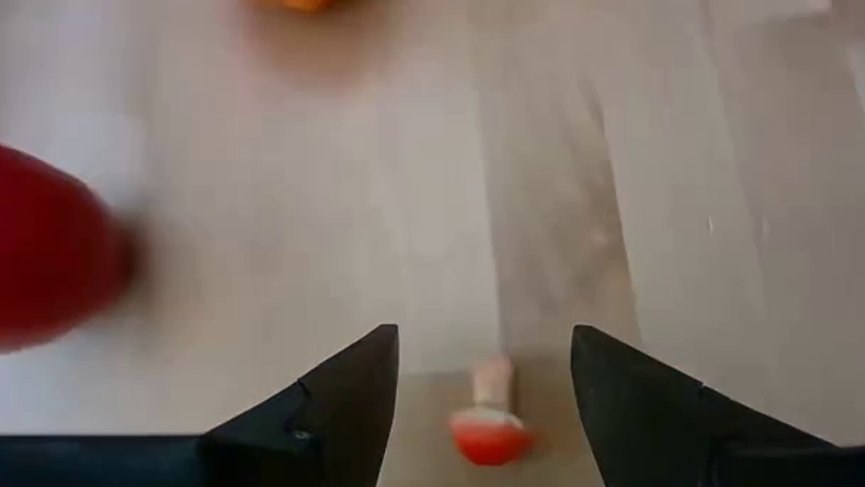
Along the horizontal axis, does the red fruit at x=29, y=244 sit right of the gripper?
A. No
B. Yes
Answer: A.
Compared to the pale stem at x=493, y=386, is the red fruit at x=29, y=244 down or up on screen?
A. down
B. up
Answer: B.
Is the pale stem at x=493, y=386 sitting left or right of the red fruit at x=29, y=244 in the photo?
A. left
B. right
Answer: B.
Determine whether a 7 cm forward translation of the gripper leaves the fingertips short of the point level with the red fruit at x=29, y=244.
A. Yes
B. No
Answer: B.
